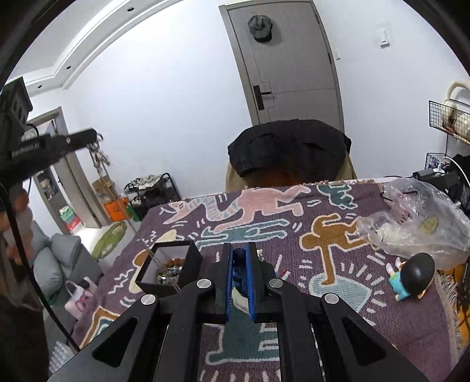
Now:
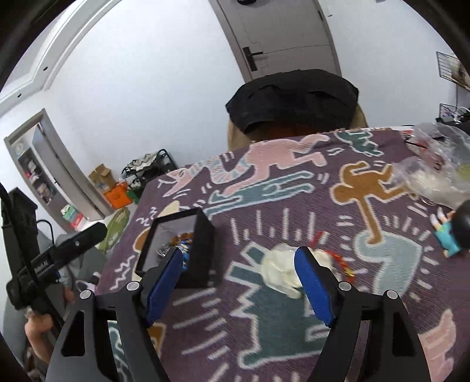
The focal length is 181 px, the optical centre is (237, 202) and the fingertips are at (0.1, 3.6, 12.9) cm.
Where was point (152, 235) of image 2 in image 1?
[151, 255]
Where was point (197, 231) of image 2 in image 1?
[188, 258]
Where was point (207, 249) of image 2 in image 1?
[194, 273]
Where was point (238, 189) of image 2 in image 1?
[226, 228]
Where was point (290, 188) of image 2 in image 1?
[268, 233]
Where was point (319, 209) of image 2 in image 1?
[287, 253]
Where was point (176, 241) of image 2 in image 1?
[170, 263]
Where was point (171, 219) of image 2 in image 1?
[168, 246]
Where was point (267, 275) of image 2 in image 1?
[235, 298]
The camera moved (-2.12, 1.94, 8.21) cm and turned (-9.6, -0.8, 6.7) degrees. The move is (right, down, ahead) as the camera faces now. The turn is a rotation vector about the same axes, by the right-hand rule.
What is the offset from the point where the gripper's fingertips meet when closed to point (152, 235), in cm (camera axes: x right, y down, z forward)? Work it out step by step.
Same point in image 1: (151, 255)
Lens distortion: too large to triangulate
Depth by eye: about 29.8 cm
Right of the camera: about -15.5 cm
Down from the camera: about 6.0 cm
From the fingertips = (right, down, depth) - fingertips = (-15.5, 6.0, 29.8) - (0.1, 3.6, 12.9) = (-15.6, 2.4, 16.9) cm
Is that point where the fingertips would close? no
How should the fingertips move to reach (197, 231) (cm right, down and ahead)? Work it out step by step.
Same point in image 1: (188, 258)
Lens distortion: small
Without the rotation = (188, 258) rotated by (9.6, 0.8, -6.7) degrees = (197, 231)
Parallax in x = 197 - 197 = 0 px, too small to triangulate
Depth by eye: about 26.0 cm
Right of the camera: about -5.9 cm
Down from the camera: about 4.4 cm
From the fingertips = (right, down, depth) - fingertips = (-5.9, 4.4, 26.0) - (0.1, 3.6, 12.9) = (-6.0, 0.8, 13.1) cm
Is that point where the fingertips would close? no
